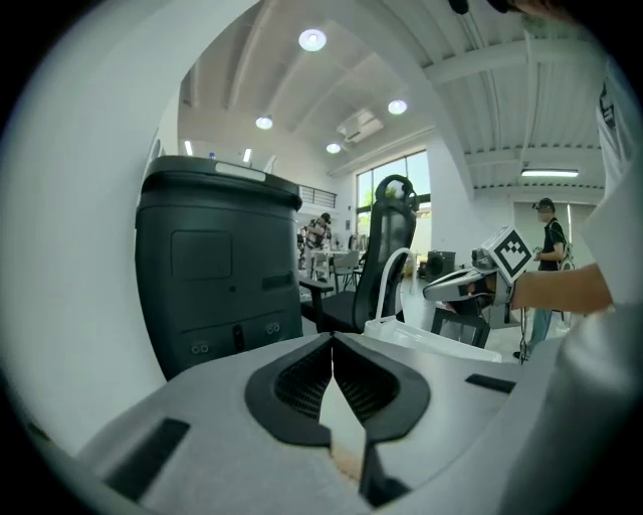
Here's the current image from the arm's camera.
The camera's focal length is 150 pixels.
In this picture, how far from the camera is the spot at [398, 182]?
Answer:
64.2 centimeters
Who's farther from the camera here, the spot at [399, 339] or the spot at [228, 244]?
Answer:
the spot at [399, 339]
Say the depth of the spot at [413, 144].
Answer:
393.0 centimeters
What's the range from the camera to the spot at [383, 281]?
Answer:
43.4 centimeters
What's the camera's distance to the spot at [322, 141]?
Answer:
535.1 centimeters
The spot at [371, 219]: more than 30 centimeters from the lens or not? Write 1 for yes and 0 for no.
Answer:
1
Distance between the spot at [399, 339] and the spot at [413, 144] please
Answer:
587.5 centimeters
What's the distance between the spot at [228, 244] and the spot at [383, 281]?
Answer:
45.0 centimeters
